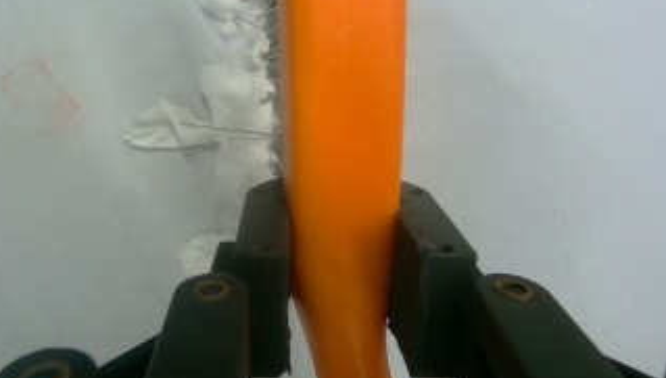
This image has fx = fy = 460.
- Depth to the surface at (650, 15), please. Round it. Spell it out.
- twenty-eight centimetres
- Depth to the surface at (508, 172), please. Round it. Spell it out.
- twenty-four centimetres
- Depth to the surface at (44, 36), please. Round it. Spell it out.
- twenty-four centimetres
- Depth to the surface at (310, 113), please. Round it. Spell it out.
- eight centimetres
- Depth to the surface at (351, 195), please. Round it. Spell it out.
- nine centimetres
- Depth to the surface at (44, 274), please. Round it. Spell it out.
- twenty centimetres
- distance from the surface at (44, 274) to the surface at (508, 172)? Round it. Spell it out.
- twenty-four centimetres
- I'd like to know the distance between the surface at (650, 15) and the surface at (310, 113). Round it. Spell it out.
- twenty-eight centimetres
